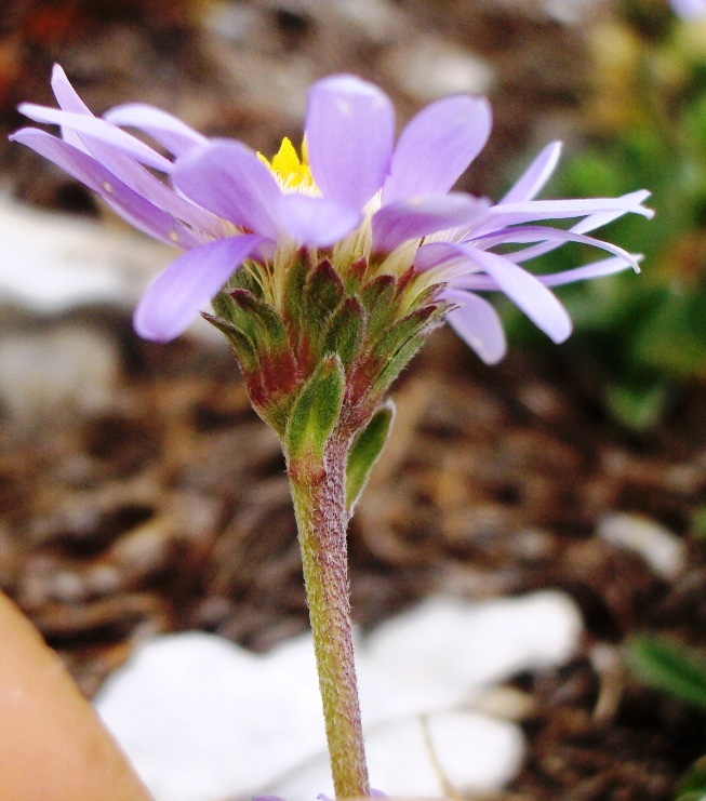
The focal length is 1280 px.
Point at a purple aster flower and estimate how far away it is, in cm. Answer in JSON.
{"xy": [330, 203], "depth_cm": 6.0}
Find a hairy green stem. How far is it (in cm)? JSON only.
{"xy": [330, 609], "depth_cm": 6.9}
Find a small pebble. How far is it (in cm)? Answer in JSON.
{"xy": [645, 542], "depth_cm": 12.9}
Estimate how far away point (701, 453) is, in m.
0.149
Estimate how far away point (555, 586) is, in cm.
12.1
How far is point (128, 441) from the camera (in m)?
0.138
